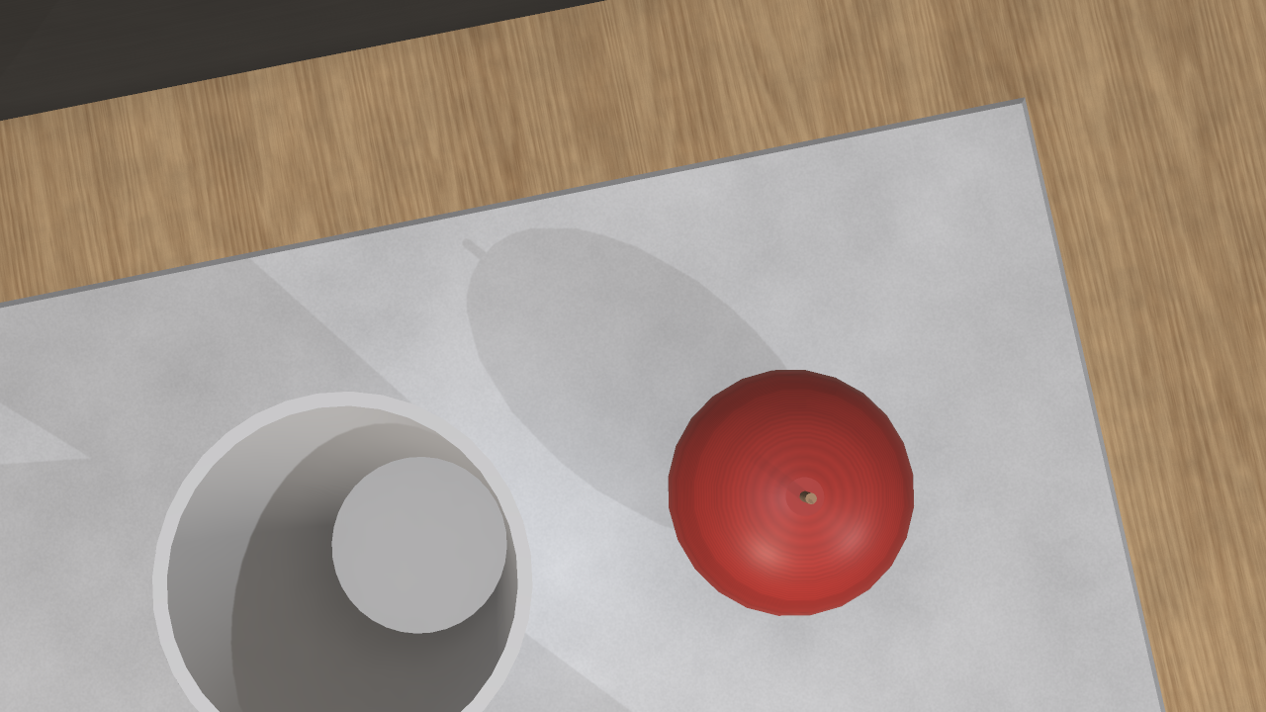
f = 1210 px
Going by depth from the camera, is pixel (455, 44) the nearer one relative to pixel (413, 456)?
No.
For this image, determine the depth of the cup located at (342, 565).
33.3 cm.
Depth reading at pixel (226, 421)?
34.0 cm.
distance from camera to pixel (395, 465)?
33.5 cm.
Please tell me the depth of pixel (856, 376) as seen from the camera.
34.0 cm.
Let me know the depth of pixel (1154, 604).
115.0 cm.
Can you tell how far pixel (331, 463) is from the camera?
30.4 cm.
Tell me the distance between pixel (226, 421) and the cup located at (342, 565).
5.3 cm.
